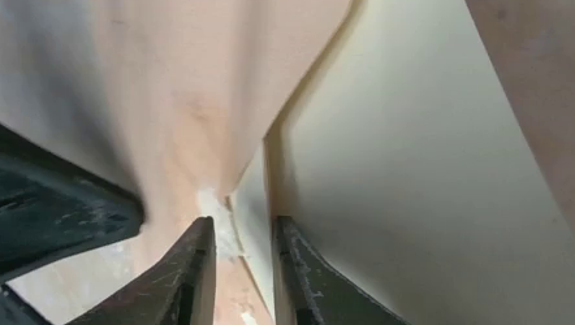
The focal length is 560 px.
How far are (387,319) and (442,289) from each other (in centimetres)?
5.2

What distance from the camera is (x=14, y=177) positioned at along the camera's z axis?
6.84 inches

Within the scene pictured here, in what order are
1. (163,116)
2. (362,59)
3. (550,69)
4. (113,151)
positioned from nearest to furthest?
(550,69) → (362,59) → (163,116) → (113,151)

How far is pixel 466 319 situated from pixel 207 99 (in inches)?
3.47

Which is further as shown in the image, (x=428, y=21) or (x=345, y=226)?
(x=345, y=226)

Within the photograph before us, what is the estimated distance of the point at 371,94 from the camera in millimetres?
127

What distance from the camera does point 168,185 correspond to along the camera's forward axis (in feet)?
0.606

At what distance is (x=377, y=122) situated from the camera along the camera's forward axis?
0.129 metres

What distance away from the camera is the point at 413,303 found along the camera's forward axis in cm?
13.9

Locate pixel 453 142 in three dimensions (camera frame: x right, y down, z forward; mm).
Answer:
(34, -4, 119)

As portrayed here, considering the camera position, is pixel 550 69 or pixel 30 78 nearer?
pixel 550 69

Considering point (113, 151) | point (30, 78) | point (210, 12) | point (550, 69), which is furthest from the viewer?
point (30, 78)

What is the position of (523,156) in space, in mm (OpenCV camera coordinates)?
(46, -1, 112)

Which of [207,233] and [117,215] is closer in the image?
[207,233]

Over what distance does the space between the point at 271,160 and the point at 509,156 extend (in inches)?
2.44

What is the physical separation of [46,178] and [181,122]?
1.89 inches

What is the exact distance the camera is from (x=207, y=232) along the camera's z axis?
13.5 cm

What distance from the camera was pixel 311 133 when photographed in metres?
0.141

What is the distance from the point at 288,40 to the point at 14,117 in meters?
0.156

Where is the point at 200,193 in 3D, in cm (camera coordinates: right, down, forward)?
(-2.7, 0.9, 17.4)

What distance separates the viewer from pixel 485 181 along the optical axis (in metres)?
0.118

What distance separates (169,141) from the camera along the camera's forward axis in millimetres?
177

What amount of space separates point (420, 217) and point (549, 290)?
30mm
